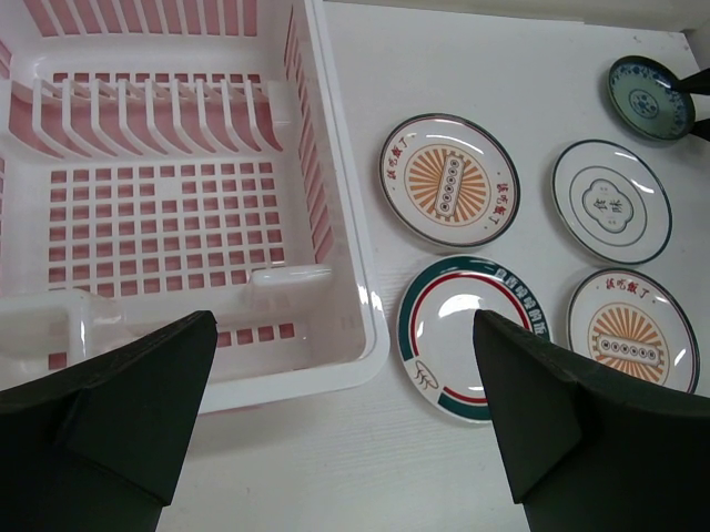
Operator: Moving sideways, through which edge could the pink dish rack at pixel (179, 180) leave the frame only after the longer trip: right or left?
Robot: right
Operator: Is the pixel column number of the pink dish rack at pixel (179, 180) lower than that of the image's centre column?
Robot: yes
